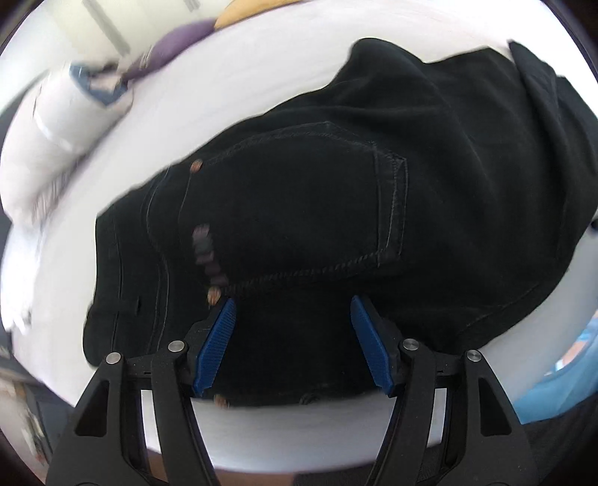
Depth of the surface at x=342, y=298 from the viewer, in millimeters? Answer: 125 mm
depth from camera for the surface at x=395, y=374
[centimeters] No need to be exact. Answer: 7 cm
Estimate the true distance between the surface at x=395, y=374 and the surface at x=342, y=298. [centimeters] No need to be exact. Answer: 6 cm
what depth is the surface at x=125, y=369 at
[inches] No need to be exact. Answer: 2 in
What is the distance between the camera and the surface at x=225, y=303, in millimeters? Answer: 110 mm
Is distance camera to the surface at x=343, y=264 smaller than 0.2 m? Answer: yes
